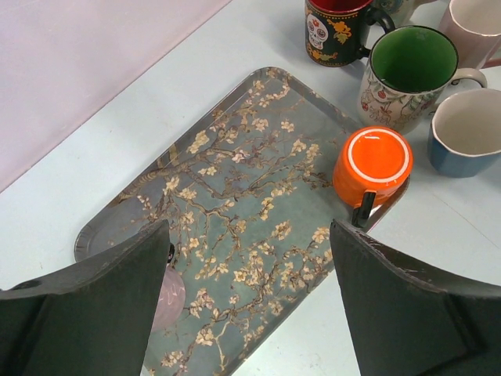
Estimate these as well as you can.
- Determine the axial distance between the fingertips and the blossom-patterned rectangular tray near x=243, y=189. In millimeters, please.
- 215 mm forward.
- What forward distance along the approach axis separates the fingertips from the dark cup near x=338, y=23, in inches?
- 14.5 in forward.
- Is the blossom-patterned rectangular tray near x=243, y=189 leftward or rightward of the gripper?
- Pretty sure it's left.
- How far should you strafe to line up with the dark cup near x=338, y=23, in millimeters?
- Roughly 123 mm to the right.
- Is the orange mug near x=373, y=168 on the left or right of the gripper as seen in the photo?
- That's right.
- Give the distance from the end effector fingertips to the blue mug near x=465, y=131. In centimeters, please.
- My estimate: 38.9 cm.
